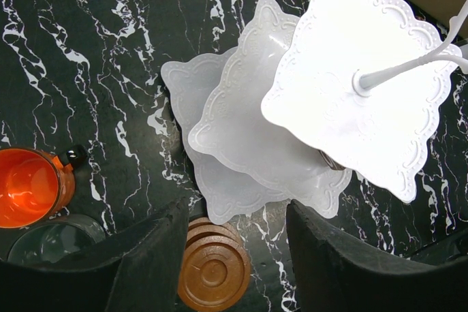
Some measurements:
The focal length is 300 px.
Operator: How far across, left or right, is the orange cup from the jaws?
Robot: Left by 280 mm
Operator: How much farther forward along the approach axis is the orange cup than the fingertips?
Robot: Around 140 mm
